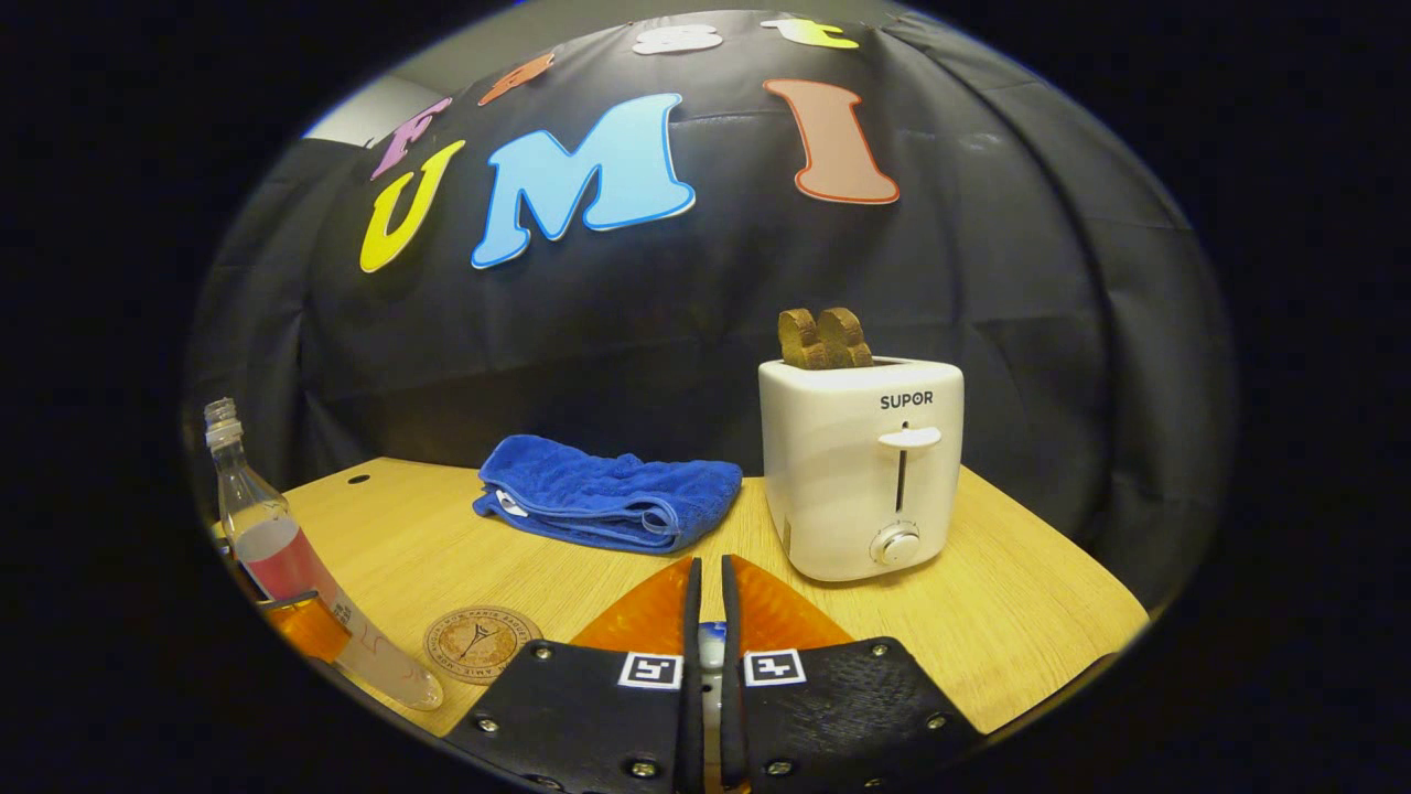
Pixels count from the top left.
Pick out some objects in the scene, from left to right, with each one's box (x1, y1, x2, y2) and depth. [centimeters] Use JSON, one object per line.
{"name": "colorful letter cutout", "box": [472, 93, 694, 269], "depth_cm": 35.9}
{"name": "blue towel", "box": [473, 434, 742, 554], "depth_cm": 37.0}
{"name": "white toaster", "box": [758, 357, 963, 581], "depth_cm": 17.9}
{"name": "toasted bread slice", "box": [777, 309, 828, 369], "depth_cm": 25.9}
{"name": "toasted bread slice", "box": [818, 307, 873, 368], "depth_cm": 25.9}

